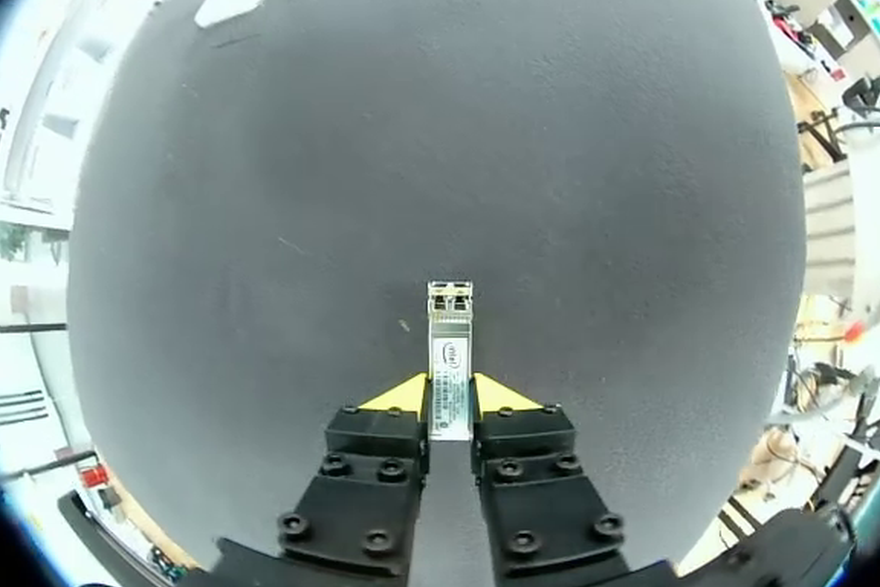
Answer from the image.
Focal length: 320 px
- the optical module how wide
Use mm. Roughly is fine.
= 14
